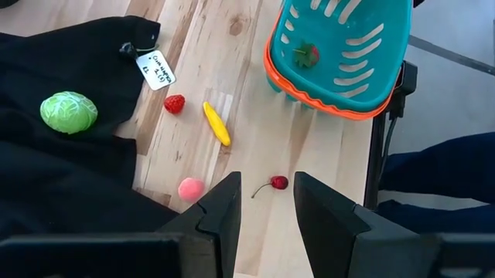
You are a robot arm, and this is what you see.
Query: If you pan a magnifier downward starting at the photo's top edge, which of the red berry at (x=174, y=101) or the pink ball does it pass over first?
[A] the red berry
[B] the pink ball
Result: [A] the red berry
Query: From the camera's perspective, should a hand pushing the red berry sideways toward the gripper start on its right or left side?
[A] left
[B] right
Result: [A] left
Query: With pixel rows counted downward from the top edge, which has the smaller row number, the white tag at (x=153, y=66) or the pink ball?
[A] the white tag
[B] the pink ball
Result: [A] the white tag
